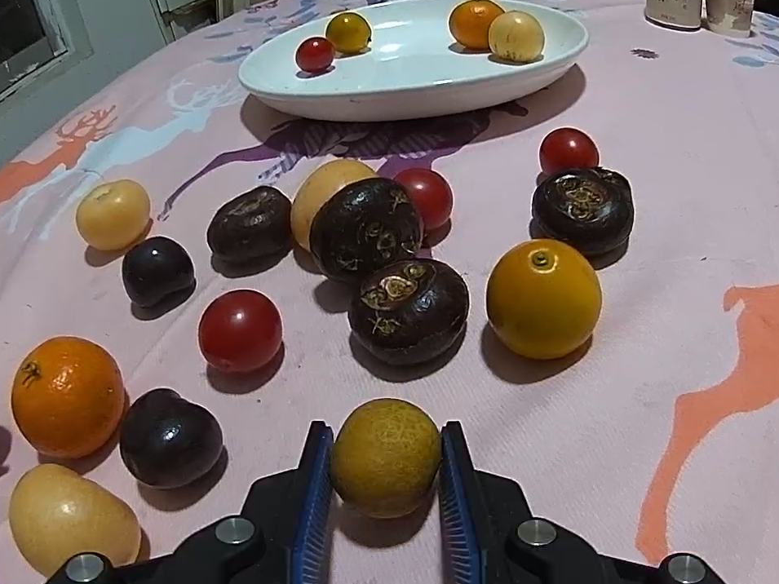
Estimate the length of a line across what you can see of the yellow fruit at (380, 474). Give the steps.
Physical size ≈ 3.0 cm
Endpoints: (370, 518), (400, 400)
Size in pixels = √((400 - 370)² + (518 - 400)²) = 122 px
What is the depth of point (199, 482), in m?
0.146
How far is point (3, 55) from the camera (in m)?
0.984
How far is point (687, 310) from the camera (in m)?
0.162
